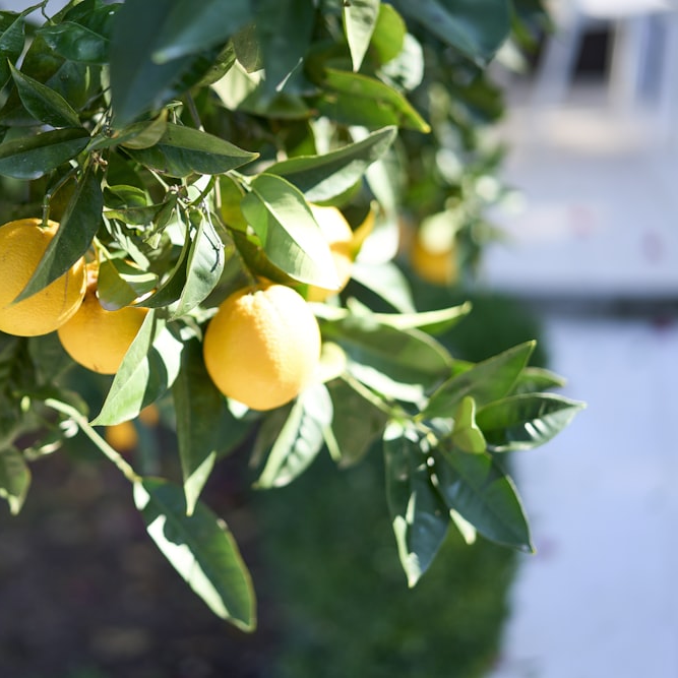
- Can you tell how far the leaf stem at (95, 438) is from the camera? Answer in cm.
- approximately 80.2 cm
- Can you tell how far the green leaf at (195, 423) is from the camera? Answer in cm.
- approximately 78.0 cm
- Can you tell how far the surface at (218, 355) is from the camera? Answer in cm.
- approximately 76.8 cm
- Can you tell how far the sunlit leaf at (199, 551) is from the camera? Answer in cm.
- approximately 83.5 cm
